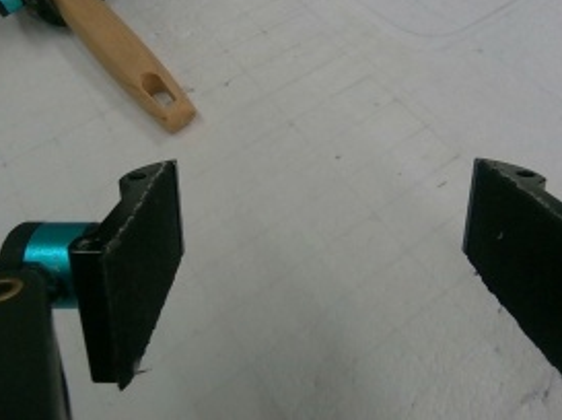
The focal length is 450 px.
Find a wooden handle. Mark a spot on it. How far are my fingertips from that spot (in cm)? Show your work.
Where the fingertips would meet: pixel (312, 198), depth ≈ 11.2 cm
Wooden handle: pixel (110, 38), depth ≈ 21.9 cm
Forward = object depth - fingertip depth = 21.9 - 11.2 = 10.7 cm
Right of the fingertips ≈ -9.1 cm
Down from the fingertips ≈ -7.2 cm
Straight-line distance = √(forward² + right² + down²) = √(10.7² + (-9.1)² + (-7.2)²) = 15.8 cm
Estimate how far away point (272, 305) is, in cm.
16.2
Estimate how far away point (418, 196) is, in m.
0.18
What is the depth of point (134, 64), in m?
0.21
